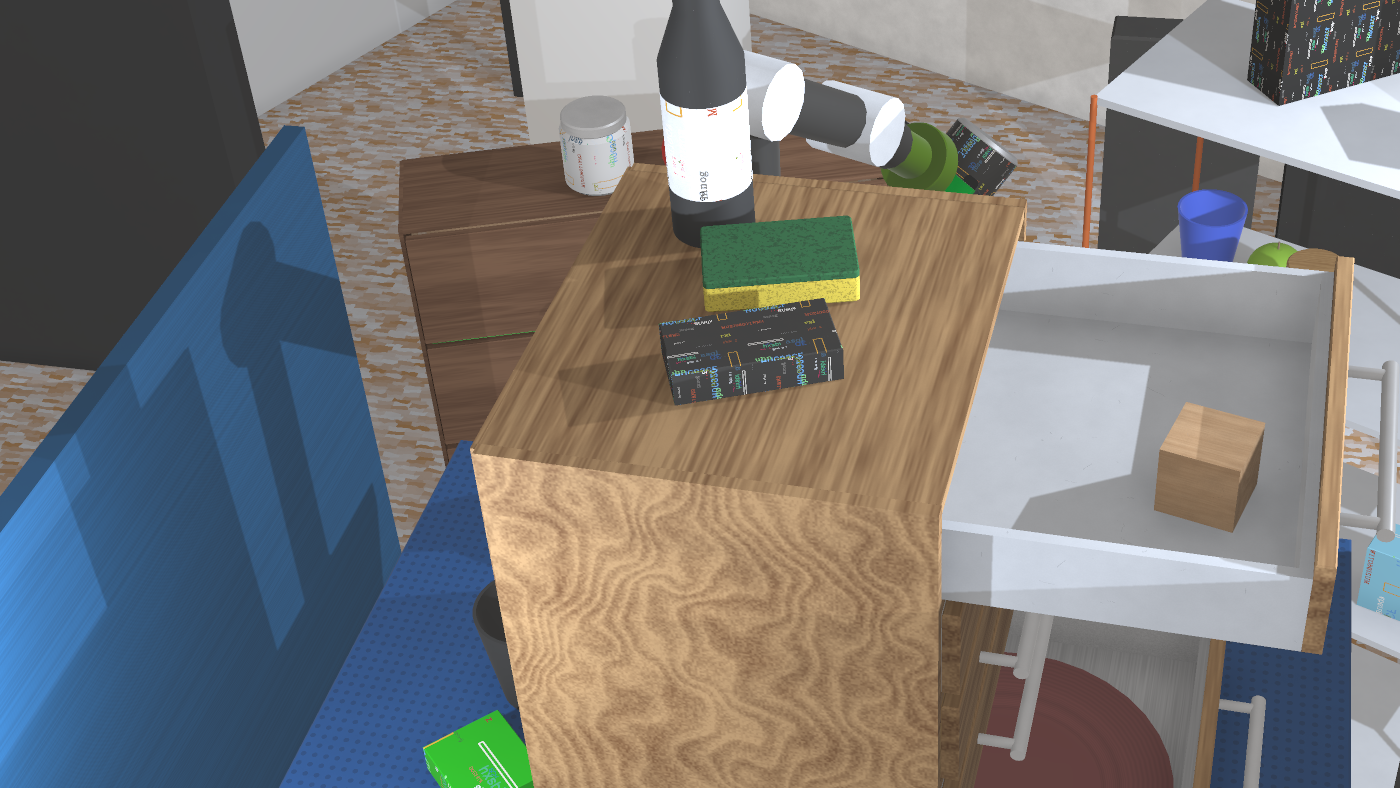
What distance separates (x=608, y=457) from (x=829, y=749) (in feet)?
0.870

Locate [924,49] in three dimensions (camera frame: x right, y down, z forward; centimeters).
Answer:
(47.4, -72.7, 421.8)

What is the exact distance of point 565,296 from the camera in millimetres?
1391

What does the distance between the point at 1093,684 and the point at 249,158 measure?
2078mm

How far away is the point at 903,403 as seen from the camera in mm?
1274

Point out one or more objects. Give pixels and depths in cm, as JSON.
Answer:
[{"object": "sponge", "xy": [779, 263], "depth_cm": 135.9}, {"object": "box", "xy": [751, 351], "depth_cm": 128.6}]

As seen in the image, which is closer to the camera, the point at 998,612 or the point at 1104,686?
the point at 998,612

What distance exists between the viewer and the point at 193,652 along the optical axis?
1.677 metres

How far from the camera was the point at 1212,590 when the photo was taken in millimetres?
1188

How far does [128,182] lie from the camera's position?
3.309m

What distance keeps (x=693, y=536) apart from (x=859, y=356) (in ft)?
0.552

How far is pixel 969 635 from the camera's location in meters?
1.316

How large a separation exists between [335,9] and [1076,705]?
3.153 m

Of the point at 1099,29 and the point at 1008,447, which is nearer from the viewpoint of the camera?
the point at 1008,447

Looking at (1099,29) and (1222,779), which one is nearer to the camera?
(1222,779)

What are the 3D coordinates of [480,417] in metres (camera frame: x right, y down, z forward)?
(-0.283, 0.030, 2.577)

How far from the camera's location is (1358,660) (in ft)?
9.348

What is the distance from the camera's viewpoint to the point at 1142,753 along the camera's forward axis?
5.133ft
